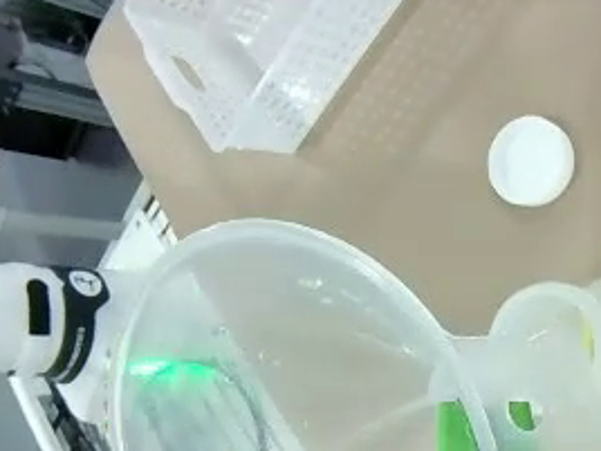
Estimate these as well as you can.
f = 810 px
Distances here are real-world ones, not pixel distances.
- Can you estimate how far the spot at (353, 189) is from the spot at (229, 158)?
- 14.3 cm.
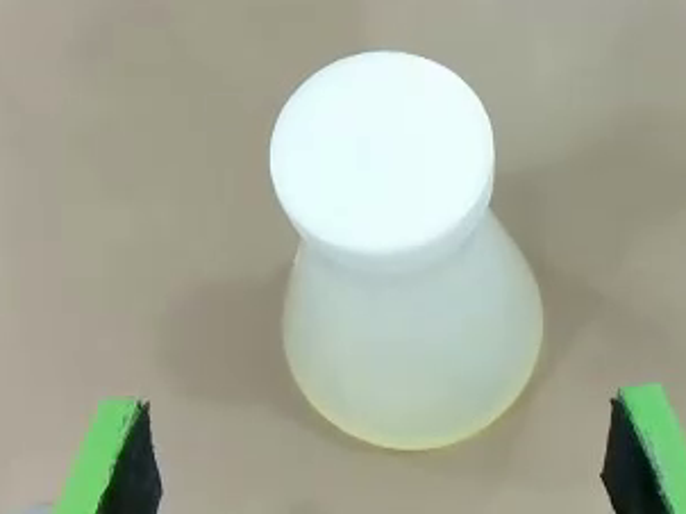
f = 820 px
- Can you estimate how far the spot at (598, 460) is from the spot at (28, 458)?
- 24.1 cm.
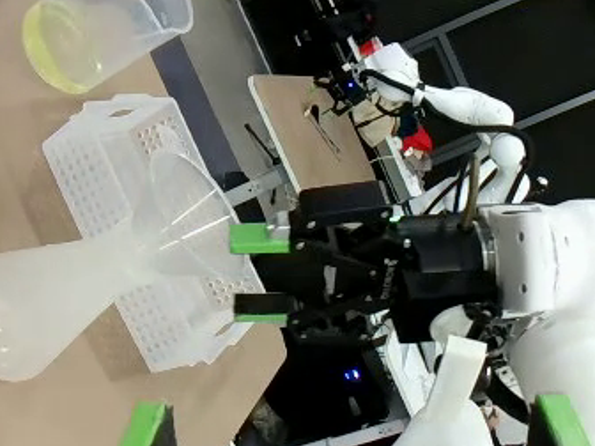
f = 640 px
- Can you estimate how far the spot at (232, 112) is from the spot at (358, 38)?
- 101.4 cm.
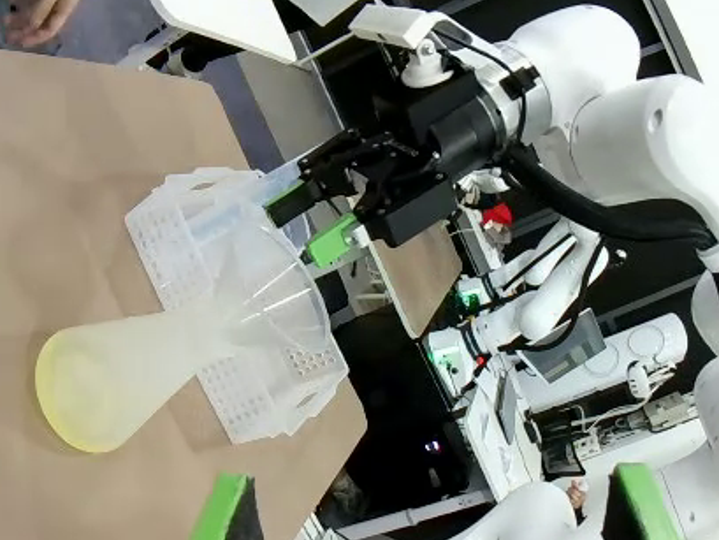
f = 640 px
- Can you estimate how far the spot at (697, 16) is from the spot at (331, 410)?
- 411.7 cm.
